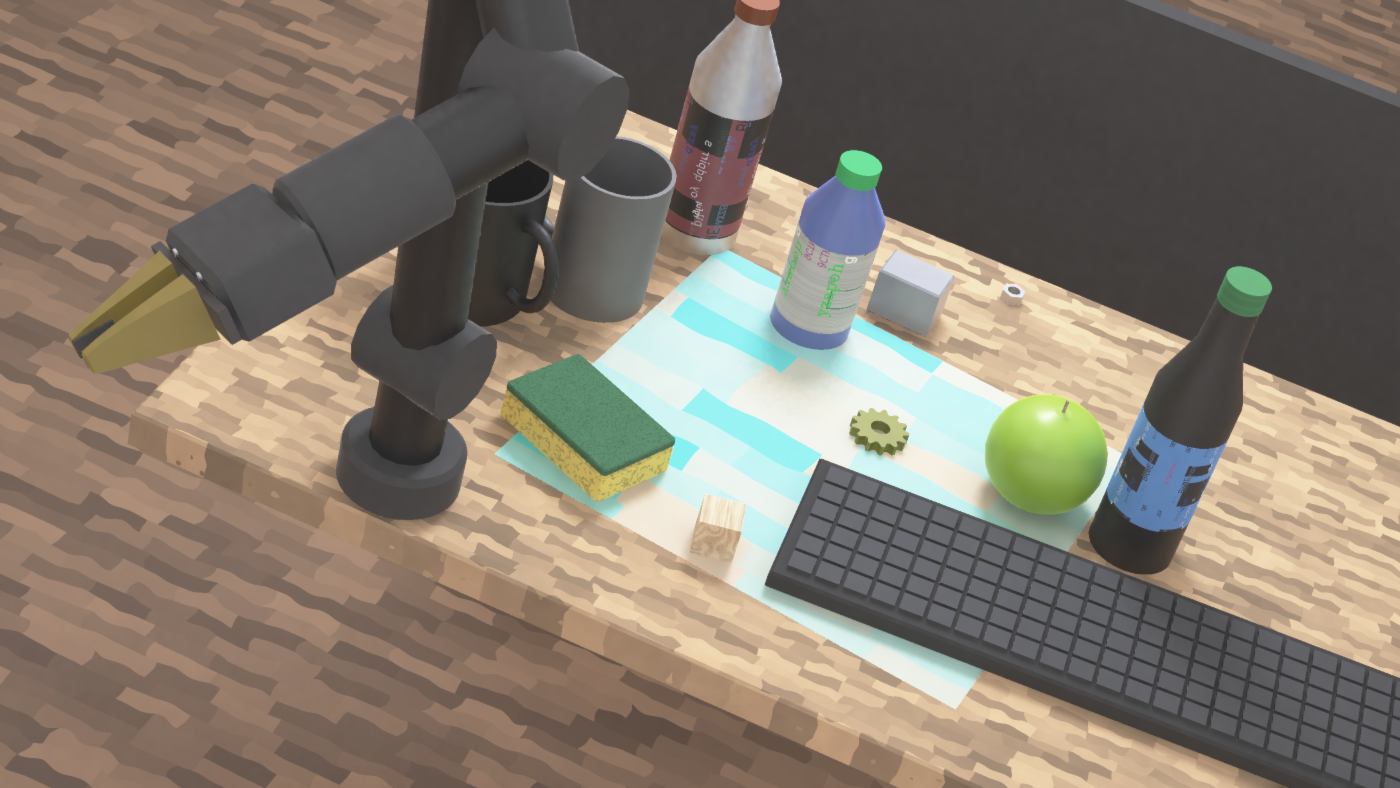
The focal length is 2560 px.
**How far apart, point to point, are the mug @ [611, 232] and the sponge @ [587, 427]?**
0.5 feet

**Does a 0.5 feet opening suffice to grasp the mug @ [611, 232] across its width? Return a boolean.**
true

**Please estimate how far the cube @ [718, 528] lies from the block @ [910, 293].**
1.1 feet

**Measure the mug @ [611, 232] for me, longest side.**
0.4 feet

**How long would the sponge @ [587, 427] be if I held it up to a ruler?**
0.4 feet

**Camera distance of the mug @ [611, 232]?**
5.8 feet

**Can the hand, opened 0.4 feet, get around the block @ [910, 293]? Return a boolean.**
true

